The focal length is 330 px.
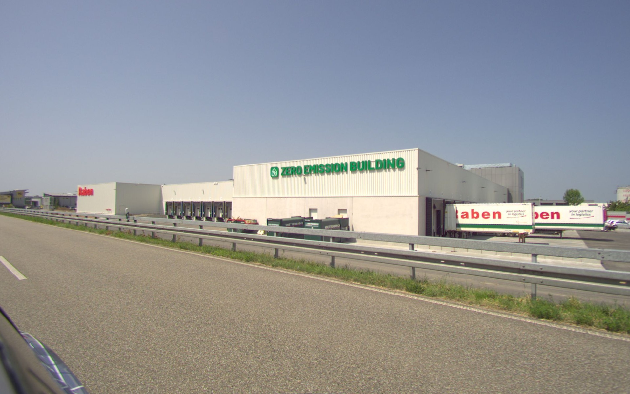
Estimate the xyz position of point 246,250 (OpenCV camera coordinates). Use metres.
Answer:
(-5.02, 4.23, 26.05)

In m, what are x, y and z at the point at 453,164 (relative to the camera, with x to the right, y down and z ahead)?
(16.74, -3.56, 38.16)

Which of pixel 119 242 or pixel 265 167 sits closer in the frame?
pixel 119 242

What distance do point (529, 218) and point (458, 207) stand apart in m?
5.88

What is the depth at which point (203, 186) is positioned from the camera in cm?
7483

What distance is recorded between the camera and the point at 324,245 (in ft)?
96.5

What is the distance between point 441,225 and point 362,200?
8.09 meters

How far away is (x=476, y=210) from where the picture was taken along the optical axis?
31282mm

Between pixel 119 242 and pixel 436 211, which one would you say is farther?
pixel 436 211

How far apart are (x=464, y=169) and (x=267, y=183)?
82.7ft

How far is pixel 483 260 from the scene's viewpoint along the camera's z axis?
72.3 feet

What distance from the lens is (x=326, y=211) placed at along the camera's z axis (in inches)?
1345

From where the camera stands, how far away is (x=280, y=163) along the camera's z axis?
127 feet

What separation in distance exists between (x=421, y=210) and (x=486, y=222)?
7023 mm

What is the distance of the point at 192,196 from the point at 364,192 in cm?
5626

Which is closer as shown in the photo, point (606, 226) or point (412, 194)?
point (412, 194)

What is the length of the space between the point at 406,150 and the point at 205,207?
182ft

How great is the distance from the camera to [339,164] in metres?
33.6

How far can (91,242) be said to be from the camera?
12545 millimetres

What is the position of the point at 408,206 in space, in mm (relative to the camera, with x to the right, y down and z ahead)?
(8644, 887, 28909)

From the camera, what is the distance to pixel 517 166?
251 feet

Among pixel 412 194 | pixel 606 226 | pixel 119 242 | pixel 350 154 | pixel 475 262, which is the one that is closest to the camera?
pixel 119 242

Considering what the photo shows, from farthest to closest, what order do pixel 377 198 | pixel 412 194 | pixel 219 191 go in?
pixel 219 191 > pixel 377 198 > pixel 412 194
